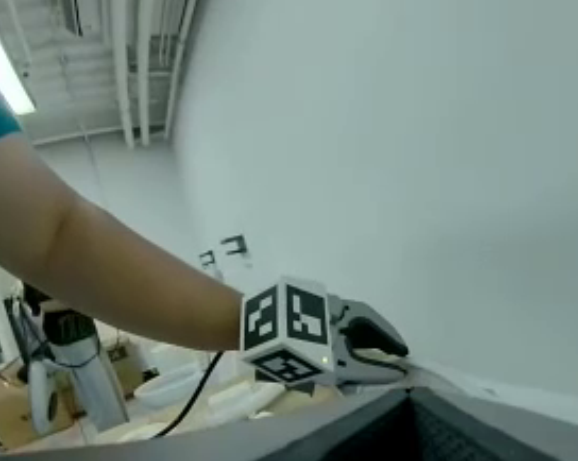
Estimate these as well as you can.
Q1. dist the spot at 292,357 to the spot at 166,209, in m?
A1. 3.761 m.

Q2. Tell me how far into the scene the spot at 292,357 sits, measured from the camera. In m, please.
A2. 0.278 m.

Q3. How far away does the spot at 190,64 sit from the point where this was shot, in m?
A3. 2.354 m.

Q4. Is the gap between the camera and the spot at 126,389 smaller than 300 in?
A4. Yes.

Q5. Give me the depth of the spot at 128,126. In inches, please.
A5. 130.3 in.

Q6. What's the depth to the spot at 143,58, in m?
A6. 2.304 m.

